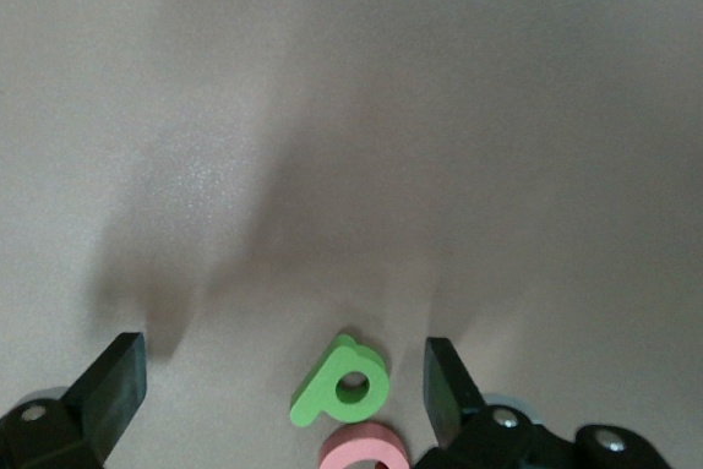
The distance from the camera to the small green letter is 0.15 m.
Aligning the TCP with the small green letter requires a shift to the right.
